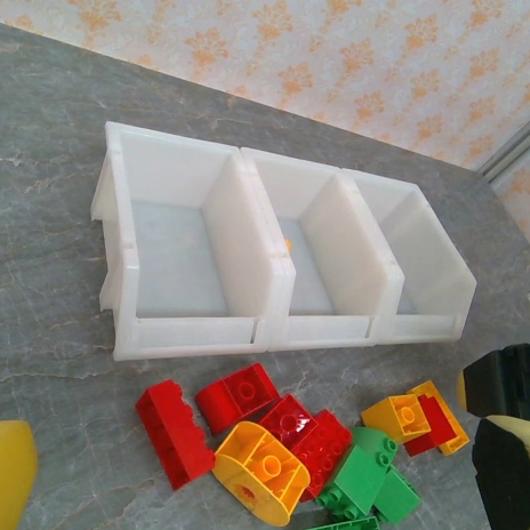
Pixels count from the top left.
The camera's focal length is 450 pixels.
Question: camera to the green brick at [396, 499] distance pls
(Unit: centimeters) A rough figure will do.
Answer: Looks like 33 centimeters.

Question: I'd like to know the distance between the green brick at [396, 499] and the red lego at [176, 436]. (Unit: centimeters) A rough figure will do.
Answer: approx 18 centimeters

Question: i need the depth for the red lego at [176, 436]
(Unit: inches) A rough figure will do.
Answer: I'd estimate 11 inches.

